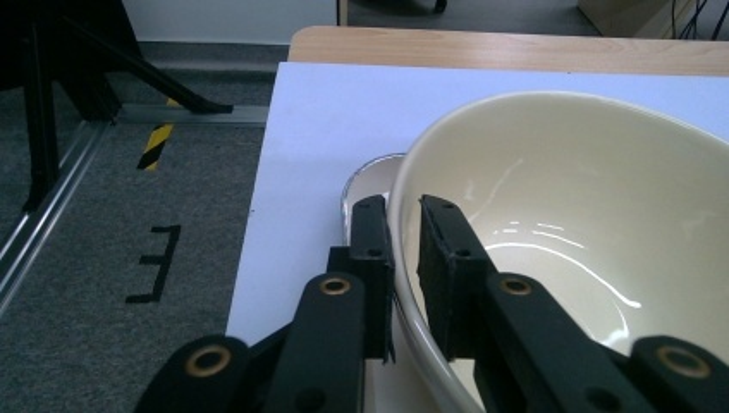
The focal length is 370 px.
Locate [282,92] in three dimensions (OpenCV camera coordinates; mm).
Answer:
(-50, -69, 227)

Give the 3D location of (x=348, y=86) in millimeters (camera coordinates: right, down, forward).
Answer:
(-11, -75, 235)

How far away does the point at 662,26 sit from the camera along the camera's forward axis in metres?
1.31

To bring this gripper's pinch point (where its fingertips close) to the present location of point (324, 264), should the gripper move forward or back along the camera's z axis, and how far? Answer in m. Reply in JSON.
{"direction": "forward", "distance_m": 0.044}

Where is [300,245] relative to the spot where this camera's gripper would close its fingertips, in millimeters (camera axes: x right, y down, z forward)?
(-38, 10, 49)

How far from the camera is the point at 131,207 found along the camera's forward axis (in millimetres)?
929

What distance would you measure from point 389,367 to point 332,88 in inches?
6.69

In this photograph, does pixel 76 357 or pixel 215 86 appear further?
pixel 215 86

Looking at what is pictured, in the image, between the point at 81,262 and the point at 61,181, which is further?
the point at 61,181

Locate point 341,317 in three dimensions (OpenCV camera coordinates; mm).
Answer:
(-4, 18, 62)

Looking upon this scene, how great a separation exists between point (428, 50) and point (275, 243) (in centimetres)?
22.3

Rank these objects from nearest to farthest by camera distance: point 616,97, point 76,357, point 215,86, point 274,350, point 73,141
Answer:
1. point 274,350
2. point 616,97
3. point 76,357
4. point 73,141
5. point 215,86

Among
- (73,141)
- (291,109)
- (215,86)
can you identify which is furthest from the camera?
(215,86)

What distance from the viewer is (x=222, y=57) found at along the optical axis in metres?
1.29

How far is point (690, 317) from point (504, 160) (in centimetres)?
7.5

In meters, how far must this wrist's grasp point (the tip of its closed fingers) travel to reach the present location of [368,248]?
0.04

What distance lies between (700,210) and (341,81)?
19.0 centimetres

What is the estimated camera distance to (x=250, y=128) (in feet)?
3.73

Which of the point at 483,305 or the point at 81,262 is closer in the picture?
the point at 483,305

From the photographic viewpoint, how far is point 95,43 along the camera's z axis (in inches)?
37.67

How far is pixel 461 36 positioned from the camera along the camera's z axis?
12.76 inches

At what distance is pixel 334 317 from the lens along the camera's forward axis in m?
0.06

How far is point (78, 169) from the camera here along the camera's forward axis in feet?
3.24

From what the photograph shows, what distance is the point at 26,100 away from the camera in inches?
35.05

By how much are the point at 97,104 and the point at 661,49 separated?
1.27 meters

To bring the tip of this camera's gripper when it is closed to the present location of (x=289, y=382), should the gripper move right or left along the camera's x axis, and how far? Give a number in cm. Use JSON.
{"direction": "left", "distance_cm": 2.0}

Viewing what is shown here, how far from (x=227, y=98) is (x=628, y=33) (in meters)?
1.56
